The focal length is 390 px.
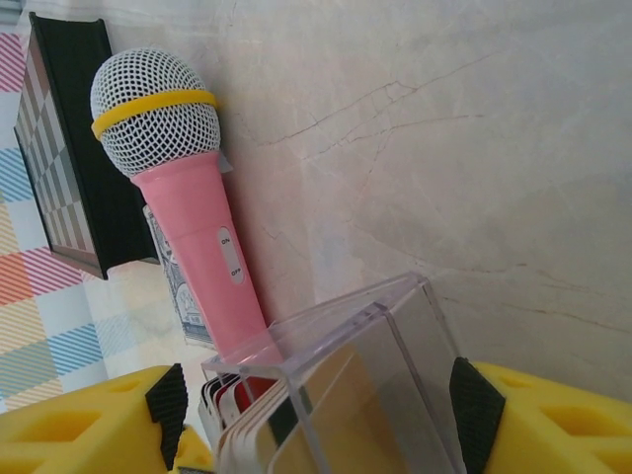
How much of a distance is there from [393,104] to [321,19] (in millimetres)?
38

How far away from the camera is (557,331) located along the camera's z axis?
8.8 cm

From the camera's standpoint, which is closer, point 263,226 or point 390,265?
point 390,265

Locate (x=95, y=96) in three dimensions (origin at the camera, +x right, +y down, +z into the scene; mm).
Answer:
(-84, -55, 149)

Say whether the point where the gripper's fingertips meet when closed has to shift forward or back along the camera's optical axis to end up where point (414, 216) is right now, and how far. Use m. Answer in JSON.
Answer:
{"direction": "forward", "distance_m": 0.018}

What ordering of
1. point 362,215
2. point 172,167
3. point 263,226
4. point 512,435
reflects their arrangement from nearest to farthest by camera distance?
1. point 512,435
2. point 362,215
3. point 172,167
4. point 263,226

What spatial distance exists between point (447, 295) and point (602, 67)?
6.3 centimetres

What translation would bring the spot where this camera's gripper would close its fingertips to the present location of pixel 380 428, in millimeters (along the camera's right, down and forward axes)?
(16, 12, 3)

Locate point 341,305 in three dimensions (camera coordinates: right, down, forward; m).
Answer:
(0.010, 0.022, 0.128)

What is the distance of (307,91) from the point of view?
131 millimetres

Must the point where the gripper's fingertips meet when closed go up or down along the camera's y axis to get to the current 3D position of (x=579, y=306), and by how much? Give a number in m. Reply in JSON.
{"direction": "up", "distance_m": 0.020}

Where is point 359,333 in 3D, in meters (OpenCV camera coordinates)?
(0.012, 0.024, 0.097)

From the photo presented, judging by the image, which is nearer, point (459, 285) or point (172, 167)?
point (459, 285)

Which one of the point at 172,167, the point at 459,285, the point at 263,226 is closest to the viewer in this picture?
the point at 459,285

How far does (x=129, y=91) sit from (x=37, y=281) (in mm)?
710

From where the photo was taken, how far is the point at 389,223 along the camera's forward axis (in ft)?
0.388

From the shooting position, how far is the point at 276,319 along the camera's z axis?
0.183m

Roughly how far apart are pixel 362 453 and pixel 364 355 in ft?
0.073

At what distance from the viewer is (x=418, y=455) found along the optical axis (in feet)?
0.335

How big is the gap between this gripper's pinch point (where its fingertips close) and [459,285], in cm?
4.6

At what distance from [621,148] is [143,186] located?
153 millimetres

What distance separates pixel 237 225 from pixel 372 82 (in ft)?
0.343

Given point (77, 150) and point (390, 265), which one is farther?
point (77, 150)

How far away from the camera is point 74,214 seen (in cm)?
31.5

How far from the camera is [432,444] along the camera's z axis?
105 millimetres

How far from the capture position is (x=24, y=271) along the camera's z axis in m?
0.677

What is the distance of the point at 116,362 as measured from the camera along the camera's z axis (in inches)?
25.04
